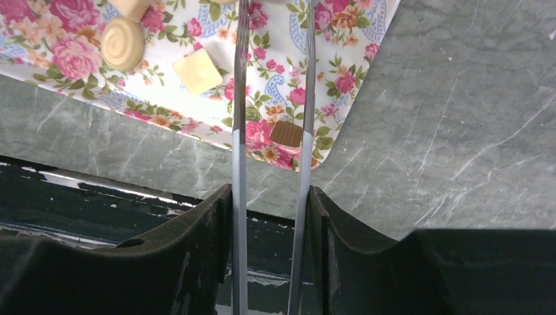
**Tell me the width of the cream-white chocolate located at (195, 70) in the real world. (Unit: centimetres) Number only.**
2.6

